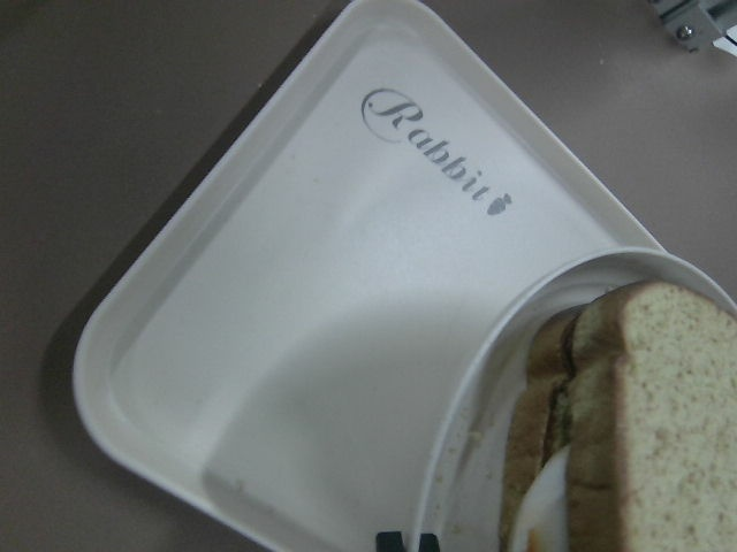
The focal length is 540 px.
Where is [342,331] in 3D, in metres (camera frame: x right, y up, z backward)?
(-0.010, -0.021, -0.212)

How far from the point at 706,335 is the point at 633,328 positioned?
33mm

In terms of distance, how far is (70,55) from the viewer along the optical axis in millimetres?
185

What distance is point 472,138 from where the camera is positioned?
25.8 cm

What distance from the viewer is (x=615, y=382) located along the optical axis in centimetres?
14.8

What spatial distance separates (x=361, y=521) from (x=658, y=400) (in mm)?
114

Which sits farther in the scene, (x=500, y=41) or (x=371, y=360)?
(x=500, y=41)

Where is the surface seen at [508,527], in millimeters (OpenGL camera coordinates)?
(40, -72, -155)

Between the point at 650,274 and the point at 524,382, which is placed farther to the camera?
the point at 650,274

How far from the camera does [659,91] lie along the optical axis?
337mm

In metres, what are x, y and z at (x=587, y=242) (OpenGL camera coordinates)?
(0.115, 0.020, -0.282)

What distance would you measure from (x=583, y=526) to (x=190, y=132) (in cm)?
18.0

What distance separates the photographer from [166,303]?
0.184m

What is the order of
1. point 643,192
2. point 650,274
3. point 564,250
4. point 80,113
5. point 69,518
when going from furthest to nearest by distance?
point 643,192, point 564,250, point 650,274, point 80,113, point 69,518

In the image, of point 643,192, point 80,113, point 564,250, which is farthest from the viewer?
point 643,192

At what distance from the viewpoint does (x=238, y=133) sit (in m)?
0.208

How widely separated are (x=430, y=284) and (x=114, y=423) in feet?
0.434

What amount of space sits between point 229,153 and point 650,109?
0.268 meters

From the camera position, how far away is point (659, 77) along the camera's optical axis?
0.340 metres

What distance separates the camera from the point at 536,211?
10.60 inches

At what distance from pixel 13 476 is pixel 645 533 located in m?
0.177

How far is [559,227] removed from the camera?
0.899ft
